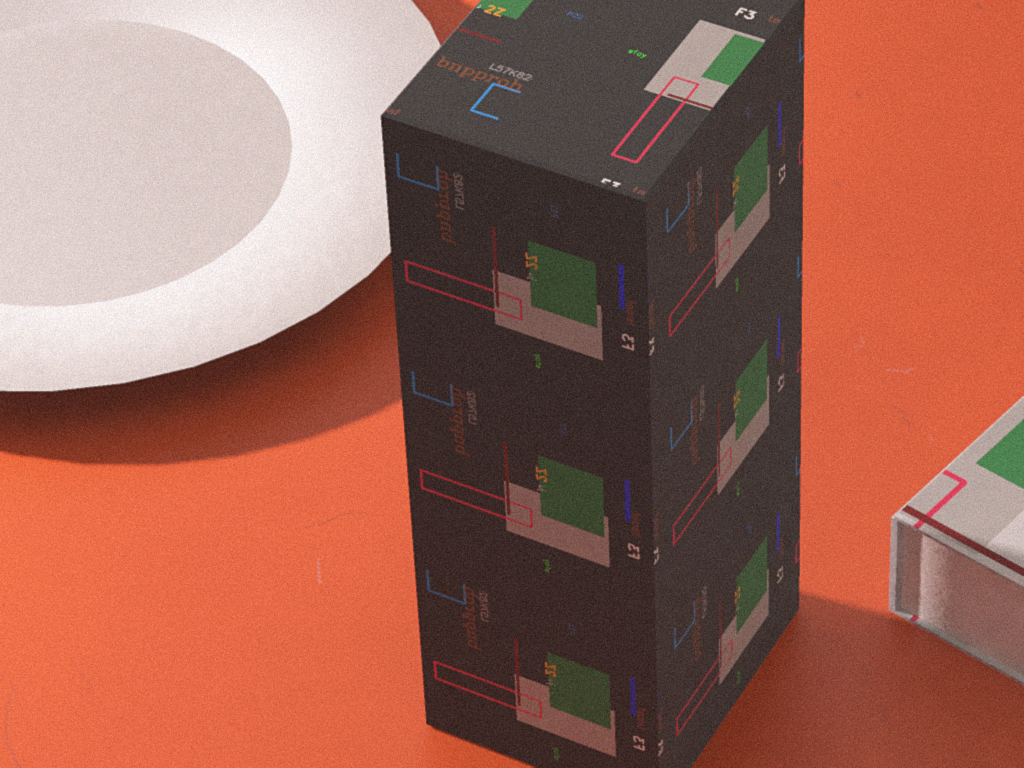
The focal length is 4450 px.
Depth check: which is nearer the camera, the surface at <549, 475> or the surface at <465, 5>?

The surface at <549, 475>

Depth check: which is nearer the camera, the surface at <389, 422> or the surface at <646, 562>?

The surface at <646, 562>

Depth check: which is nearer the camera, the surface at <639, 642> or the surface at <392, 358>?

The surface at <639, 642>

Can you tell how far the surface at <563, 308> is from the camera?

99.3 cm

